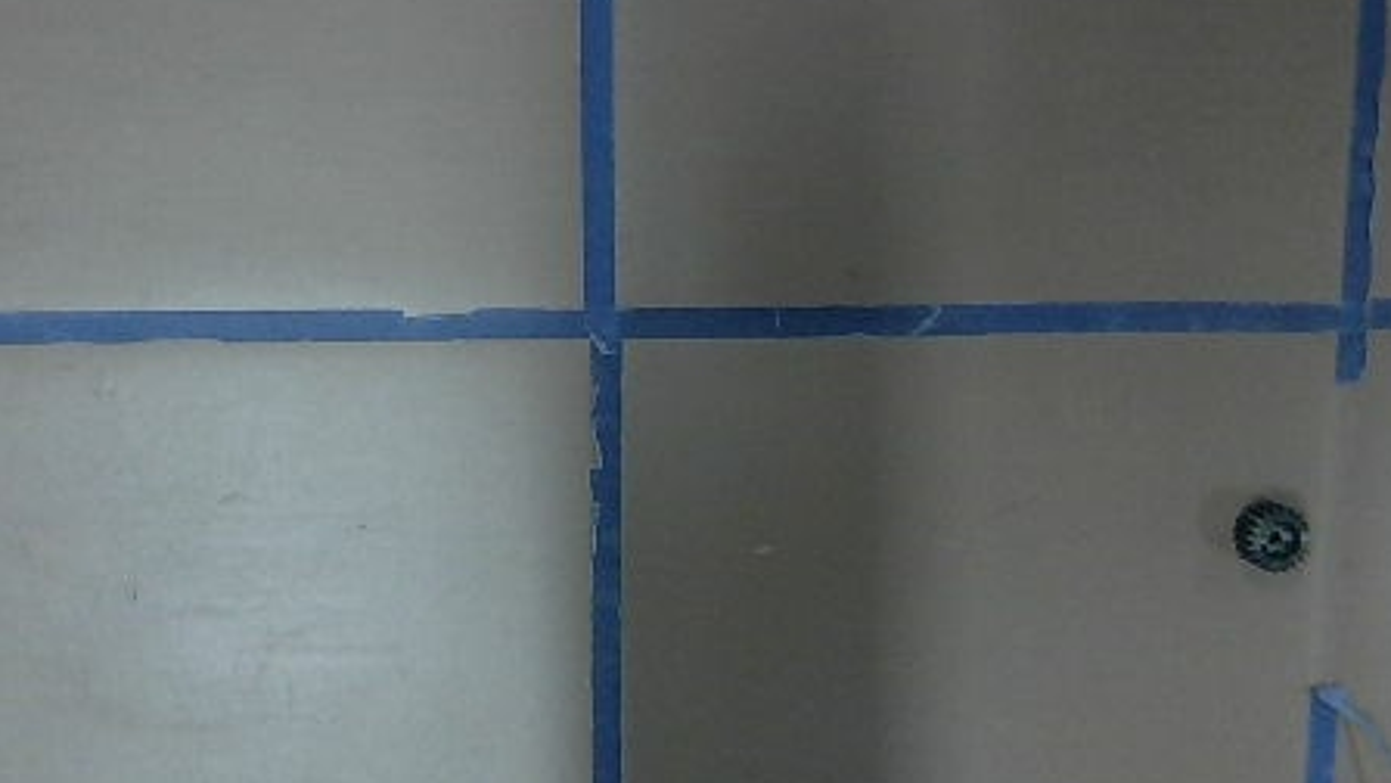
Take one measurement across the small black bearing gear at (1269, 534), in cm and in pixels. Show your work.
Real size ≈ 2.5 cm
Endpoints: (1234, 526), (1306, 544)
Size in pixels = sqrt((1306 - 1234)^2 + (544 - 526)^2) = 74 px
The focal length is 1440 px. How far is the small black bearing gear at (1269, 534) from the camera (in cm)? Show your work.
Distance = focal length * real size / size in pixels = 1440 * 2.5 / 74 = 48.6 cm
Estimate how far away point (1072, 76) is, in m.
0.452
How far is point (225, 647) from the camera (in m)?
0.468
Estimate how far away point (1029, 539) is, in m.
0.472
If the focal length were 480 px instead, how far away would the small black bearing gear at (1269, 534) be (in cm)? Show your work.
Distance = focal length * real size / size in pixels = 480 * 2.5 / 74 = 16.2 cm
